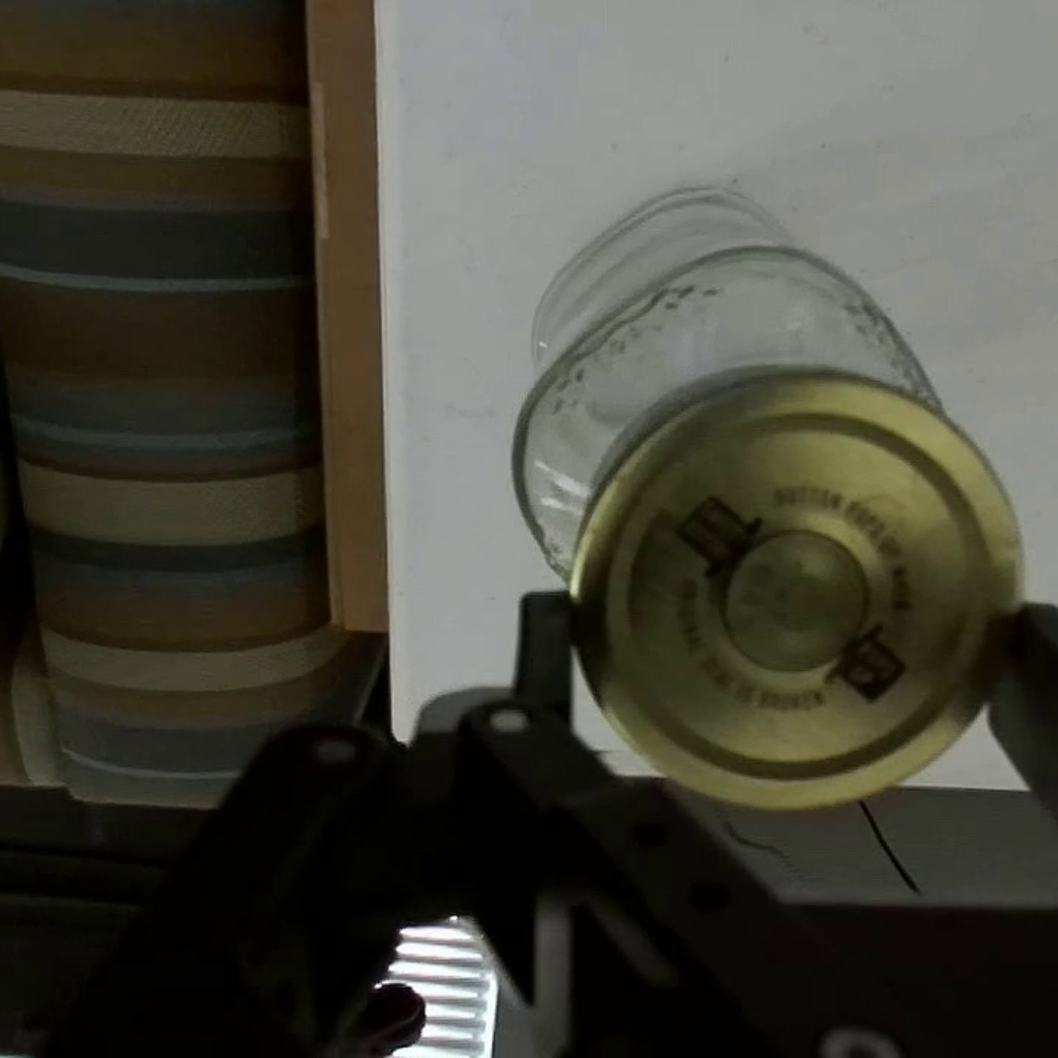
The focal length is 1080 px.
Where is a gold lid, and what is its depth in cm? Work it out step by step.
Location: (794, 585)
Opposite edges: (728, 799), (857, 381)
Size in pixels = √((857 - 728)² + (799 - 381)²) = 437 px
Physical size ≈ 6.4 cm
Depth = focal length × physical size / size in pixels = 1080 × 6.4 / 437 = 15.8 cm
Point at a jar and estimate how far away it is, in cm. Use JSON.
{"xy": [767, 509], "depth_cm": 15.7}
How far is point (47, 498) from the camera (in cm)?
41.5
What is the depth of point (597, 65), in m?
0.302
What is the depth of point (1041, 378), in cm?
34.3
